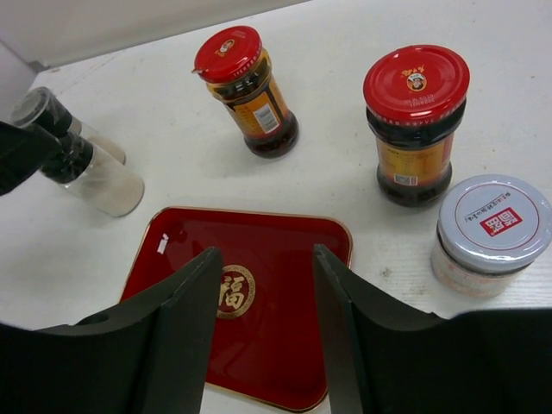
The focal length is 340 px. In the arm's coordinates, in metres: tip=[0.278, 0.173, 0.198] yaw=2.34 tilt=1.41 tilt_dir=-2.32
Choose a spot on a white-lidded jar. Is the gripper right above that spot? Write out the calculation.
White-lidded jar: at (495, 217)
Where the gripper would land: (344, 328)
Offset right in the picture ≈ 0.115 m
Offset up in the picture ≈ 0.039 m
Picture right, in the arm's axes = (cos(yaw), sin(yaw)) = (cos(2.34), sin(2.34)) = (-0.696, 0.718)
Picture up, in the arm's axes = (-sin(yaw), cos(yaw)) = (-0.718, -0.696)
Move = offset right × picture right + offset up × picture up = 0.115 × (-0.696, 0.718) + 0.039 × (-0.718, -0.696) = (-0.108, 0.055) m
Target = tip + move = (0.278, 0.173) + (-0.108, 0.055) = (0.170, 0.228) m
Distance to move = √((-0.108)² + 0.055²) = 0.121 m
Lined up (within 0.02 m)? 0.121 ≥ 0.02, so no
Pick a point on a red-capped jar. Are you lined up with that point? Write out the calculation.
Red-capped jar: at (417, 85)
Where the gripper would land: (344, 328)
Offset right in the picture ≈ 0.087 m
Offset up in the picture ≈ 0.119 m
Picture right, in the arm's axes = (cos(yaw), sin(yaw)) = (cos(2.34), sin(2.34)) = (-0.696, 0.718)
Picture up, in the arm's axes = (-sin(yaw), cos(yaw)) = (-0.718, -0.696)
Move = offset right × picture right + offset up × picture up = 0.087 × (-0.696, 0.718) + 0.119 × (-0.718, -0.696) = (-0.146, -0.020) m
Target = tip + move = (0.278, 0.173) + (-0.146, -0.020) = (0.132, 0.153) m
Distance to move = √((-0.146)² + (-0.020)²) = 0.147 m
Lined up (within 0.02 m)? 0.147 ≥ 0.02, so no
